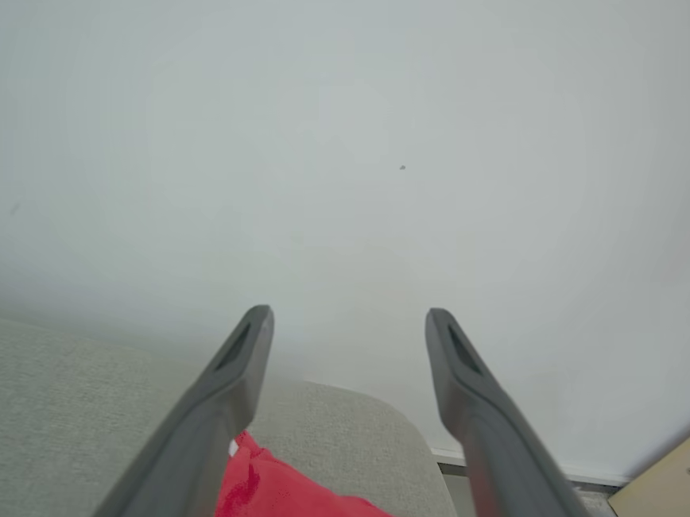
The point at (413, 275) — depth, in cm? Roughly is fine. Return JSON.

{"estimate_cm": 48}

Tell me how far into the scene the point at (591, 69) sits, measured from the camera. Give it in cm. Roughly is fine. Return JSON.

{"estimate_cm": 40}

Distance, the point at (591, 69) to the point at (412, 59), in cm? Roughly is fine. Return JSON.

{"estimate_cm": 18}

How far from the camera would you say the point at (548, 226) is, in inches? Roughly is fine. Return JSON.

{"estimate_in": 18}

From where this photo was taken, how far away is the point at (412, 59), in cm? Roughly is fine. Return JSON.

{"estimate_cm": 39}

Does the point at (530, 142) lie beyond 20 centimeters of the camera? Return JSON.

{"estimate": true}

